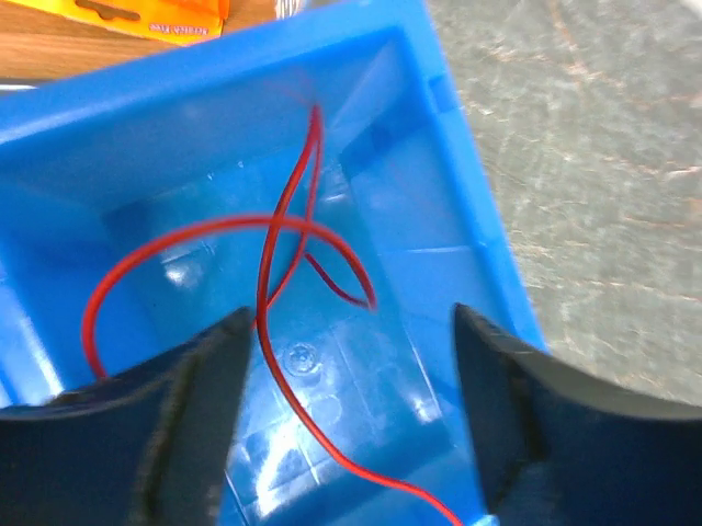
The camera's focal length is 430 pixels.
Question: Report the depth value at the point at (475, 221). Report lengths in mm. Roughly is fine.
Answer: 146 mm.

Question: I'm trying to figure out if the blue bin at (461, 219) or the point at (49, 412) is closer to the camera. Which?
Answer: The point at (49, 412).

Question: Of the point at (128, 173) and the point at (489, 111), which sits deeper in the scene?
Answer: The point at (489, 111).

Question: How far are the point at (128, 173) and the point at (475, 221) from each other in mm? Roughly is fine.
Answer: 134 mm.

